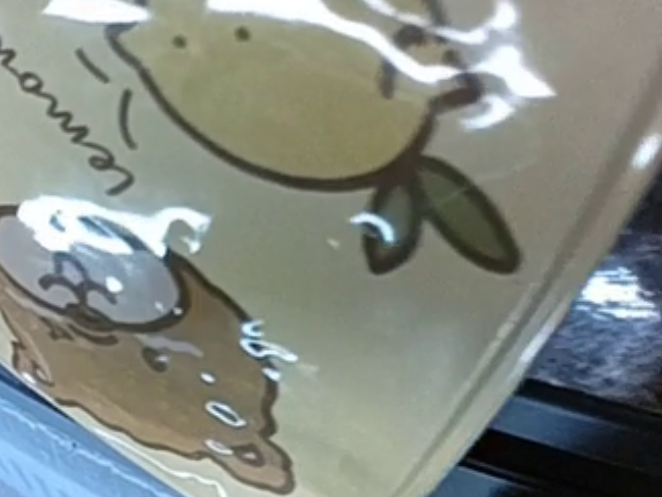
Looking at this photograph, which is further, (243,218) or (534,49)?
(243,218)

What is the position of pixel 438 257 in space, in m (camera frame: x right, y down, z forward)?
(0.011, 0.001, 0.070)

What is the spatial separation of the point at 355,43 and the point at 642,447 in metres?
0.061

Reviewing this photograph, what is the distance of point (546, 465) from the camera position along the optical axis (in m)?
0.091

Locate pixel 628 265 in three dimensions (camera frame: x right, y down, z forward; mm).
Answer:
(30, 2, 67)

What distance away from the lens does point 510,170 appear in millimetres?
62

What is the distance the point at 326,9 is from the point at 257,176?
0.021 metres

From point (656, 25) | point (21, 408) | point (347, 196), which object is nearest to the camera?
point (656, 25)

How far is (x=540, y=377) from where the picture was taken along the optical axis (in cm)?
8.2

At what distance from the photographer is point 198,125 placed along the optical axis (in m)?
0.071

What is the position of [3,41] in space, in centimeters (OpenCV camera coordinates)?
(-3.9, -2.5, 7.5)

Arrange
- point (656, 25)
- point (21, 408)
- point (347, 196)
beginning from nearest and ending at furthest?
point (656, 25)
point (347, 196)
point (21, 408)

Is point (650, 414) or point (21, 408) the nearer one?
point (650, 414)

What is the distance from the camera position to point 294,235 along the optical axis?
7.6cm

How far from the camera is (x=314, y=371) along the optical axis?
0.088 metres

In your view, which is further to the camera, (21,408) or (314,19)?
(21,408)

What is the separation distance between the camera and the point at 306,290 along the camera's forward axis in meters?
0.081

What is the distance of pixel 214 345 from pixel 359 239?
3.1cm

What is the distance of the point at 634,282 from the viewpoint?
0.068 m

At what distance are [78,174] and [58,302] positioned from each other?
1.20 inches

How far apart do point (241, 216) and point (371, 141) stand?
19 millimetres

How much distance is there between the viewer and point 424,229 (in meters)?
0.069
